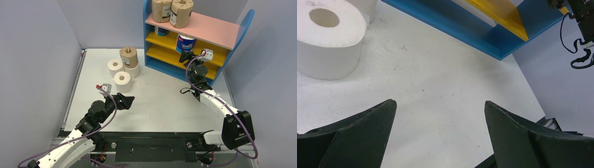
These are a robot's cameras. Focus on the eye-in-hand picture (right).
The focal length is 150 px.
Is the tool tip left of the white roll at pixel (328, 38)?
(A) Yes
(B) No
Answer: (B) No
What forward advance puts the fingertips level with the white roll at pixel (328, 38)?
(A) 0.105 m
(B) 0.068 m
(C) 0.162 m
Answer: (A) 0.105 m
